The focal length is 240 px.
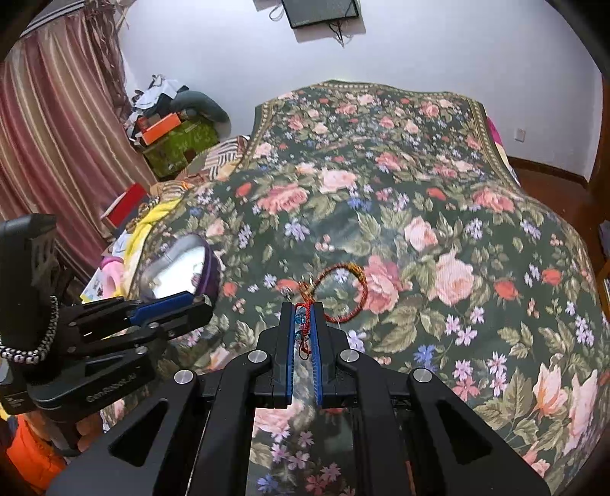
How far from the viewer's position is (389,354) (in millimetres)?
152

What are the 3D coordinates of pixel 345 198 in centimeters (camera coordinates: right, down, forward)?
(5.6, -6.3, 26.4)

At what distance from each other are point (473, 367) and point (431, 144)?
1.882 ft

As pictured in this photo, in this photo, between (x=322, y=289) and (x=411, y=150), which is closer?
(x=322, y=289)

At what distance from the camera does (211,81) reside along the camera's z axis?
1317 mm

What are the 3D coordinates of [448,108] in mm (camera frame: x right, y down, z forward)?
(456, -431, 499)

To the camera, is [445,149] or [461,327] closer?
[461,327]

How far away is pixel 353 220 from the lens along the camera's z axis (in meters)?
0.241

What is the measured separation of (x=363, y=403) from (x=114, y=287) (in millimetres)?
781

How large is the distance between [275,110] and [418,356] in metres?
0.729

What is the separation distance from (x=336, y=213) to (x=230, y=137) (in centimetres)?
180.7

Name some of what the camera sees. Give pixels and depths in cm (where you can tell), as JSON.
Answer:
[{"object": "tin", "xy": [179, 271], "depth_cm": 25.2}, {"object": "striped curtain", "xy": [57, 115]}]

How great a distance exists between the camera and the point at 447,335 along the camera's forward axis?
130 mm

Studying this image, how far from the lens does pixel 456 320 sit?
13.3cm

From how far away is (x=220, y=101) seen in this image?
145.2 cm

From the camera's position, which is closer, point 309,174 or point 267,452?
point 267,452

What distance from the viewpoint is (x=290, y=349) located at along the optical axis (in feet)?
0.276

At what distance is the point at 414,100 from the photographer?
0.539m
